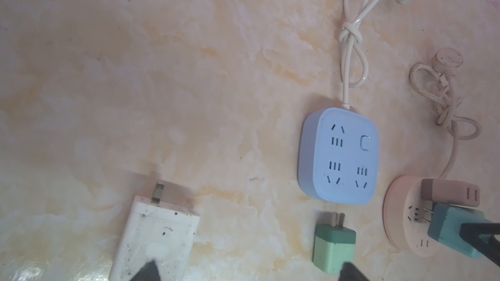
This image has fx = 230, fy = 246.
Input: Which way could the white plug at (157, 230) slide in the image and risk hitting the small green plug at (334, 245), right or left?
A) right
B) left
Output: A) right
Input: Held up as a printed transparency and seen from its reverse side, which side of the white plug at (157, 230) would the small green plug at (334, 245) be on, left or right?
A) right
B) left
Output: B) left
